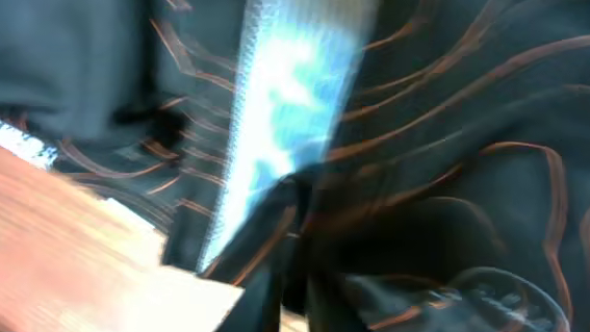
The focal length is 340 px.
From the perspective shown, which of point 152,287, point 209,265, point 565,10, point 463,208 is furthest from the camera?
point 152,287

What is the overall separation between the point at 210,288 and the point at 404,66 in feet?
0.475

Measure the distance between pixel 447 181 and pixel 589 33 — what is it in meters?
0.056

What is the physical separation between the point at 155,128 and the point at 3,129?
9.4cm

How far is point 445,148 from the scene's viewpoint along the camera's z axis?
0.363 ft

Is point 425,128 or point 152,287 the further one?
point 152,287

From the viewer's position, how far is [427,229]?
11.9 cm

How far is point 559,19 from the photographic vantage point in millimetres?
93

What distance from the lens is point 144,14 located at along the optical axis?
102 millimetres

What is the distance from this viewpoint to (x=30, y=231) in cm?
19.7

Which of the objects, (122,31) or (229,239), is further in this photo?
(229,239)

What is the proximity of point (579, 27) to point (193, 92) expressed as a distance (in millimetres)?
116

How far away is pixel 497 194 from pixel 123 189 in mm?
152

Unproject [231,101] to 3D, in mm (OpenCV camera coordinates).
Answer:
(-20, -21, 109)

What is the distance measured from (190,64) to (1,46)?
7.8 centimetres

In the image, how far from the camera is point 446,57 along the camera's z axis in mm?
101

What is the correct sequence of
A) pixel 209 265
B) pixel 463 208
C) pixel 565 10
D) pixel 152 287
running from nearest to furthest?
pixel 565 10 < pixel 463 208 < pixel 209 265 < pixel 152 287

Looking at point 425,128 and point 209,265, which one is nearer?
point 425,128

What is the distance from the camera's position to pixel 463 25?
0.098 m

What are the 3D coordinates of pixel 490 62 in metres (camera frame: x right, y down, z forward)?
(0.058, -0.031, 0.100)

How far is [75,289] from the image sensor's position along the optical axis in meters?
0.209

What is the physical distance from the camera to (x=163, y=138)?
12.1 cm

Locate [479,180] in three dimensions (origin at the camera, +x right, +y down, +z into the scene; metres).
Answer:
(0.060, 0.005, 0.110)
